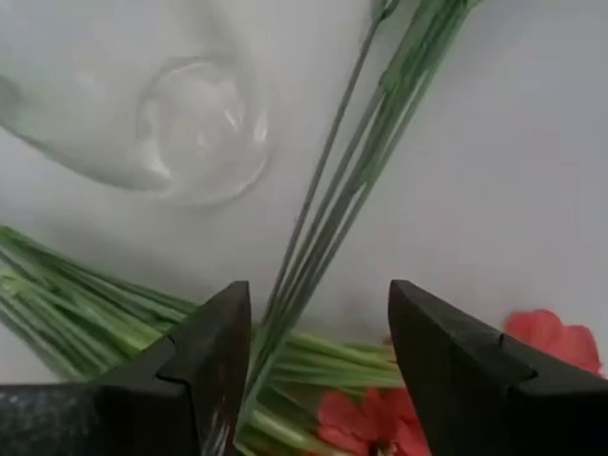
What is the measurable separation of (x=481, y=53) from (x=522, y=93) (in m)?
0.019

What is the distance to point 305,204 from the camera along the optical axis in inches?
5.56

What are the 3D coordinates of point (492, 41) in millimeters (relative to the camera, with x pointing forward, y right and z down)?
(141, 63, -63)

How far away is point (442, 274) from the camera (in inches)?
5.55

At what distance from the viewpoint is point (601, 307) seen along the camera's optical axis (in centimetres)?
14.1

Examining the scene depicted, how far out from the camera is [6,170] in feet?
0.464

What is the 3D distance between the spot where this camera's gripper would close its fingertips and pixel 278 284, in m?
0.034

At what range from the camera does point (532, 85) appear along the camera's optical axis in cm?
14.1

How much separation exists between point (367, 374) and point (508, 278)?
5.9 cm

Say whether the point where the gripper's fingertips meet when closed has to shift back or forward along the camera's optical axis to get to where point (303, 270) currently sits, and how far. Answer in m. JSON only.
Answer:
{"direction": "forward", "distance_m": 0.032}

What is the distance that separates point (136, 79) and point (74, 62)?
24mm

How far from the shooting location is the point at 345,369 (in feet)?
0.414

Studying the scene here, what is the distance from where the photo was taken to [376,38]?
0.462ft

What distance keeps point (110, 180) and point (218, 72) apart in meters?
0.054

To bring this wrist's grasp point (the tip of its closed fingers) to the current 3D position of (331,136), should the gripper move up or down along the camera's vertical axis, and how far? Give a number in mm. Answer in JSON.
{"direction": "up", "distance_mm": 50}

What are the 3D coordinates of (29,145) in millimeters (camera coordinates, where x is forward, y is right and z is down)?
(141, -99, -30)

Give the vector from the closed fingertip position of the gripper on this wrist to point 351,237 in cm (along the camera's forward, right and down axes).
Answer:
(3.2, 1.2, -1.6)

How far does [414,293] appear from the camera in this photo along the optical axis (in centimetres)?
9.7

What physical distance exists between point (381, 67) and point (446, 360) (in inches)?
4.02

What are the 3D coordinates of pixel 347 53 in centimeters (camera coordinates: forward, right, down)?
(14.1, 1.5, -6.0)

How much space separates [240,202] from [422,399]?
85 mm

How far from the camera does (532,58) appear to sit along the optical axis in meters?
0.141
